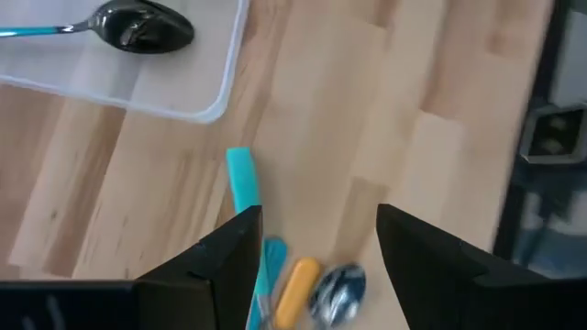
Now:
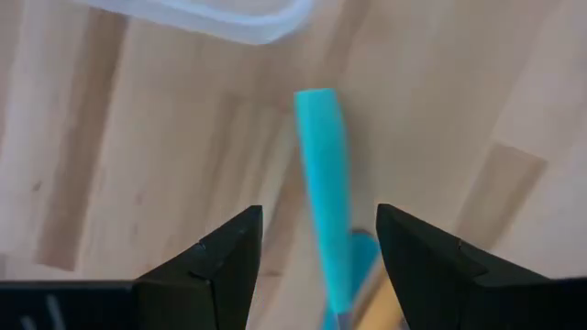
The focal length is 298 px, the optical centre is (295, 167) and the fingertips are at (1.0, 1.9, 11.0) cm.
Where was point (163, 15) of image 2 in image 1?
[147, 109]
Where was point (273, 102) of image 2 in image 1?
[212, 159]
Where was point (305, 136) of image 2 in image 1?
[231, 178]
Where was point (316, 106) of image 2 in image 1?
[238, 157]
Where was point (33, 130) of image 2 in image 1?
[57, 177]
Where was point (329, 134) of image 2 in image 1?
[246, 175]
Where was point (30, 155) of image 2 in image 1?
[53, 193]
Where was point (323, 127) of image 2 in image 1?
[243, 170]
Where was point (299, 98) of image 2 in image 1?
[228, 153]
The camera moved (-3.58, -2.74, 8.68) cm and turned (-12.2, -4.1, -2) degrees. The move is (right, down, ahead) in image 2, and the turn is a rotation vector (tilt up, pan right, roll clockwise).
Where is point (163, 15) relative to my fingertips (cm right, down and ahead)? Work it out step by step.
In image 1: (147, 109)
Lens distortion: small, but the point shifts too little to triangulate reliably
Depth by eye ≈ 13.1 cm
Right of the camera ≈ -5.9 cm
Down from the camera ≈ -6.8 cm
Offset = (right, down, depth) - fingertips = (-5.9, -6.8, 13.1) - (1.0, 1.9, 11.0) = (-6.9, -8.7, 2.1) cm
Between the fingers? no
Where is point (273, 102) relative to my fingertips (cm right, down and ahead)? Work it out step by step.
In image 1: (212, 159)
Lens distortion: small
Without the rotation = (212, 159) rotated by (12.2, 4.1, 2) degrees = (234, 92)
Disparity in x = 234 - 273 = -39 px
Pixels from centre = 234 - 295 = -61 px
Depth = (focal length * move right - pixels from centre * move ahead) / disparity = (298 * (-3.58) - (-61) * 8.68) / (-39) = (-1066.84 - (-529.48)) / (-39) = -537.36 / (-39) = 13.8 cm
Right of the camera = (x - centre x) * depth / focal length = (273 - 295) * 13.8 / 298 = -1.0 cm
Down from the camera = (y - centre y) * depth / focal length = (102 - 167) * 13.8 / 298 = -3.0 cm
Offset = (right, down, depth) - fingertips = (-1.0, -3.0, 13.8) - (1.0, 1.9, 11.0) = (-2.0, -4.9, 2.8) cm
Between the fingers? no
